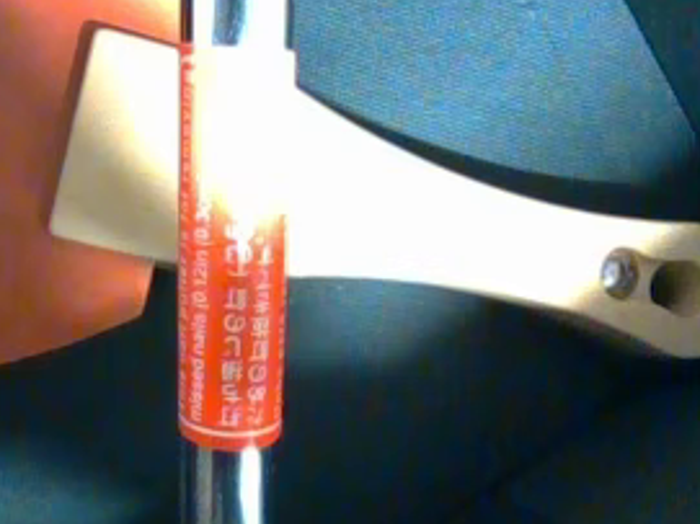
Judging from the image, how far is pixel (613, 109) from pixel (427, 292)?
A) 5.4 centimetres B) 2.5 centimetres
A
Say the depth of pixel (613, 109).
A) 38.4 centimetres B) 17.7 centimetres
B
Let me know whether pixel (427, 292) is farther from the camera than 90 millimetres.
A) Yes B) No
A
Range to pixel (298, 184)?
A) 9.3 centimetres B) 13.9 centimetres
B
